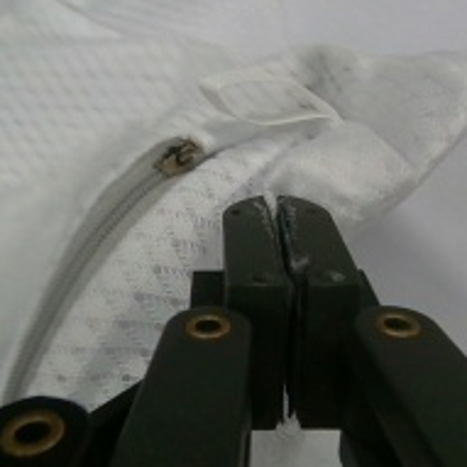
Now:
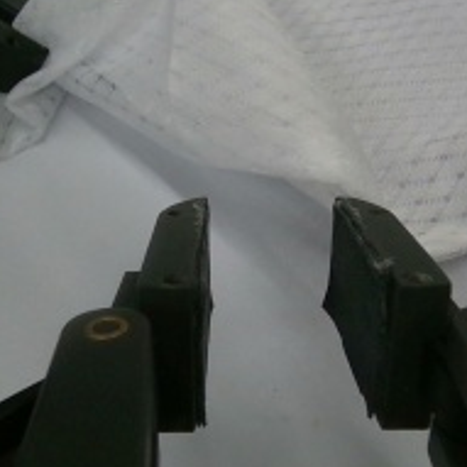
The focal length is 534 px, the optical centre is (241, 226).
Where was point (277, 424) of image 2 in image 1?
out of view
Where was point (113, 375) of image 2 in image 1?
on the gripper
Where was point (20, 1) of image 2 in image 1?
moved
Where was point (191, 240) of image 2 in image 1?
on the gripper
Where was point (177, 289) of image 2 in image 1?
on the gripper
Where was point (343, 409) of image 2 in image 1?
out of view
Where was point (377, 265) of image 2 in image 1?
on the gripper
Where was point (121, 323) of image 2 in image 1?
on the gripper
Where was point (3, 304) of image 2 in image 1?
out of view
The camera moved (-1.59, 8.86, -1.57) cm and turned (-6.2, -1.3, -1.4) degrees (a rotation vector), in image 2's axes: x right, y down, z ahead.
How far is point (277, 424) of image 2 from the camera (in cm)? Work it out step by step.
Match in image 1: out of view, so can't triangulate
Depth by eye ≈ 13.0 cm
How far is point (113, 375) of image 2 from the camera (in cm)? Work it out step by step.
Match in image 1: it moves with the camera, so can't triangulate
Depth by eye ≈ 6.2 cm
